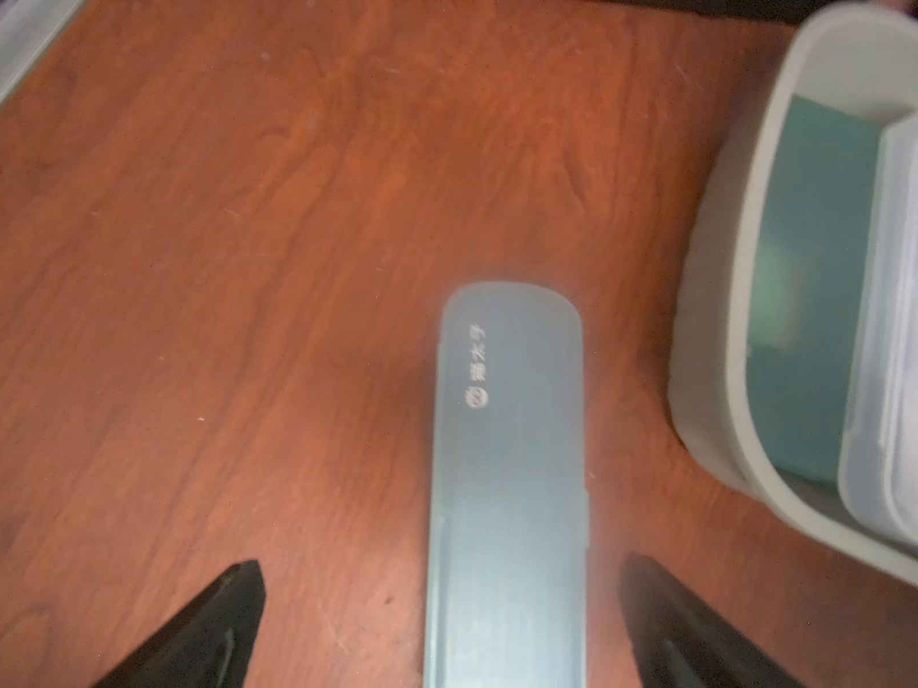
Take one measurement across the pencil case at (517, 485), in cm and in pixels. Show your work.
True size ≈ 7.8 cm
Edges: (431, 484), (585, 486)
Apparent size = √((585 − 431)² + (486 − 484)²) = 154 px
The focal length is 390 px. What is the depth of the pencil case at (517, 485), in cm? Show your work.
Distance = focal length × true size / apparent size = 390 × 7.8 / 154 = 19.8 cm
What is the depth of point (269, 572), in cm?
18.0
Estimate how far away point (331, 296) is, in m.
0.203
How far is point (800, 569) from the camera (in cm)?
21.6
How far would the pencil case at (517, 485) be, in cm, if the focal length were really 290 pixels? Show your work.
Distance = focal length × true size / apparent size = 290 × 7.8 / 154 = 14.7 cm
